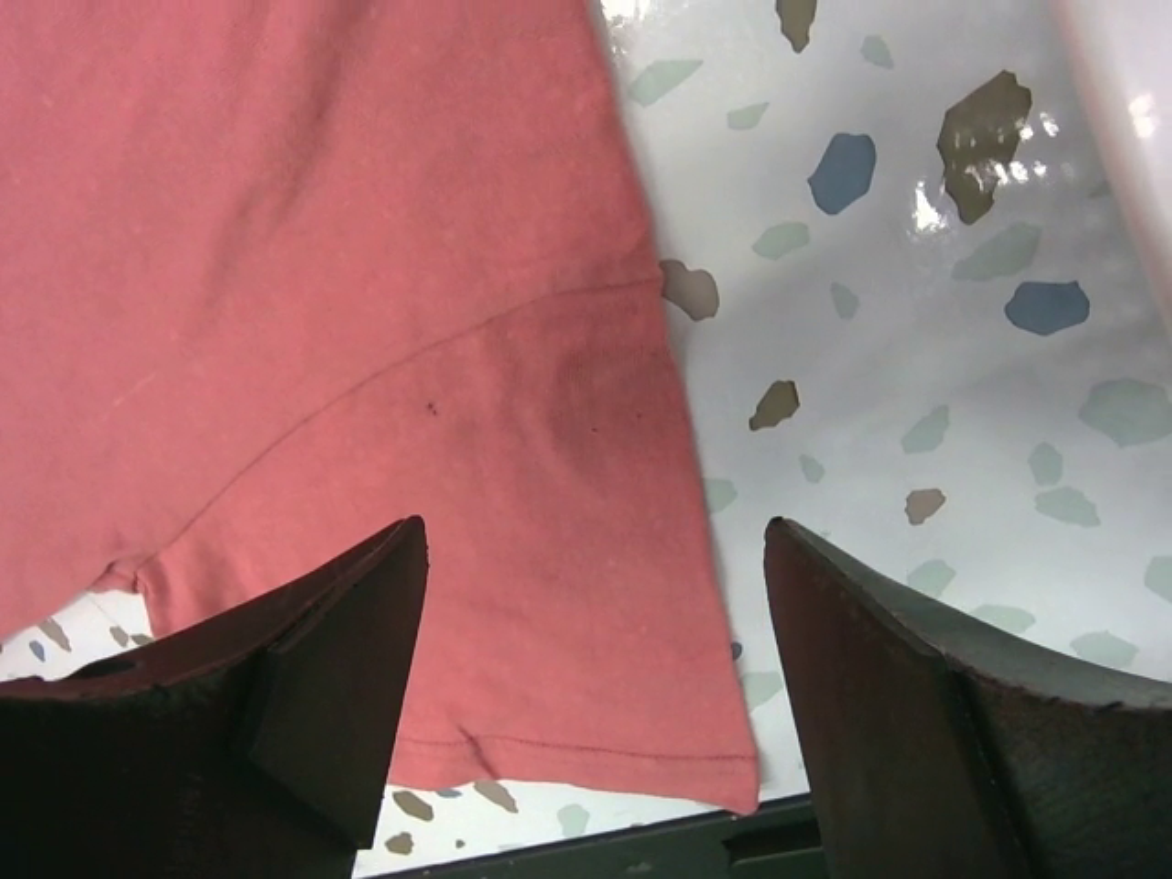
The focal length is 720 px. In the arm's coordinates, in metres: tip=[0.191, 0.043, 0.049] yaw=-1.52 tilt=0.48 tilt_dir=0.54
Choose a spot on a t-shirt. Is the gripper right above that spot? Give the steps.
T-shirt: pixel (332, 275)
Where the gripper would land: (634, 450)
Offset right in the picture ~ -0.078 m
Offset up in the picture ~ 0.042 m
Picture right, in the arm's axes = (cos(yaw), sin(yaw)) = (cos(-1.52), sin(-1.52)) = (0.051, -0.999)
Picture up, in the arm's axes = (-sin(yaw), cos(yaw)) = (0.999, 0.051)
Move = offset right * picture right + offset up * picture up = -0.078 * (0.051, -0.999) + 0.042 * (0.999, 0.051) = (0.038, 0.080) m
Target = tip + move = (0.191, 0.043) + (0.038, 0.080) = (0.229, 0.123) m
Length of the move = sqrt(0.038**2 + 0.080**2) = 0.089 m
Lined up (within 0.02 m)? 0.089 >= 0.02, so no
